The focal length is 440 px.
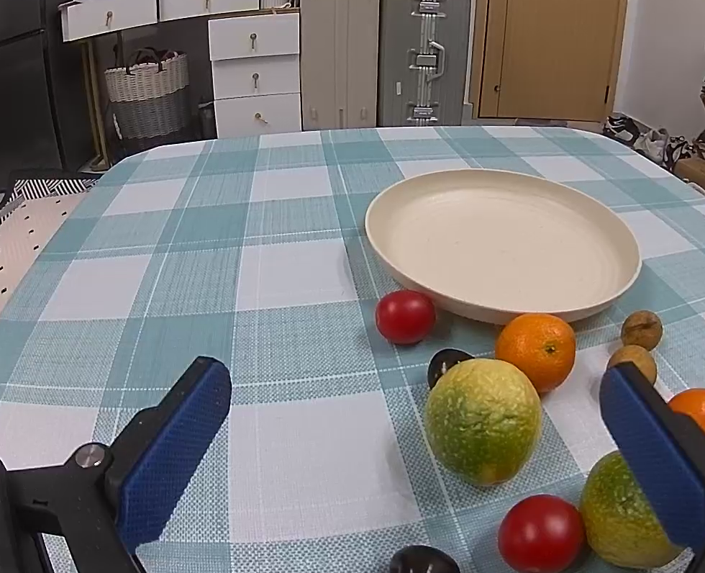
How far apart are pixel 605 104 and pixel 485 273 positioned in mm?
2519

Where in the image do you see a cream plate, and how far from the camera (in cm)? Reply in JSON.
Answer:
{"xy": [575, 199], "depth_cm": 33.2}

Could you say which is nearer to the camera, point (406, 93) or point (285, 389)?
point (285, 389)

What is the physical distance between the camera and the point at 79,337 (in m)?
0.242

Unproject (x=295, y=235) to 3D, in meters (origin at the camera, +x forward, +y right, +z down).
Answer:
(0.340, -0.045, -0.039)

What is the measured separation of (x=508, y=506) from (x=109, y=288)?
281 mm

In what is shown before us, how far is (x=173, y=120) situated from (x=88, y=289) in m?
1.512

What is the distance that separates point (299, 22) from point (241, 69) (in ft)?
0.909

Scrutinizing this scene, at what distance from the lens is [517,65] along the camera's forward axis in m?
1.976

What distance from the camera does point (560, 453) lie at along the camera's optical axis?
6.96 inches

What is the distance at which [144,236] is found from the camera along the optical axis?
0.342m

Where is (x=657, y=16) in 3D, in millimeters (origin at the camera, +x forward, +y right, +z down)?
(1558, 1552, -1371)

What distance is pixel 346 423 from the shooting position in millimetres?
201

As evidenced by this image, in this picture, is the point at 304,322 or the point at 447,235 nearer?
the point at 304,322

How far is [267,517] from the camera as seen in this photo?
0.531 feet

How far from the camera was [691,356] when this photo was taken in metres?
0.210

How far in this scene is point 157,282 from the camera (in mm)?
291

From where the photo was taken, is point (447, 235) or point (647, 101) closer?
point (447, 235)
